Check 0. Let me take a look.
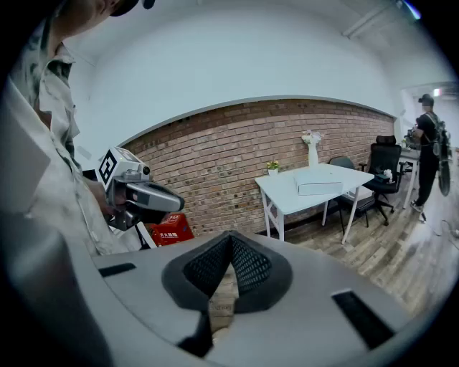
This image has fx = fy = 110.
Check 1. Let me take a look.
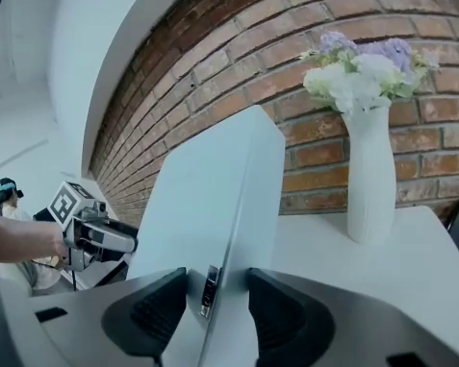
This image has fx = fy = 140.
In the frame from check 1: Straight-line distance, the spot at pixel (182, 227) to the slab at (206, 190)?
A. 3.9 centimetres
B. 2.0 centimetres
A
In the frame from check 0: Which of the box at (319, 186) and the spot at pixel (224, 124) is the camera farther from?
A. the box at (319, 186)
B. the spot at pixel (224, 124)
B
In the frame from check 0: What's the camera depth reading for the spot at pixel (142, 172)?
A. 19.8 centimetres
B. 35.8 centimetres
A
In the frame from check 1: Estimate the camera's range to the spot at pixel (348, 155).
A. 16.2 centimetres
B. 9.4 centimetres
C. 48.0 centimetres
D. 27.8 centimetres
D
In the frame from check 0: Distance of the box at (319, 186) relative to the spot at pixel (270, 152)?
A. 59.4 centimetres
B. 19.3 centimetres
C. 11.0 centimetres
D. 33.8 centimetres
A
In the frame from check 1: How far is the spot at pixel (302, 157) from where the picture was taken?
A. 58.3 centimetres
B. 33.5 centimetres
B
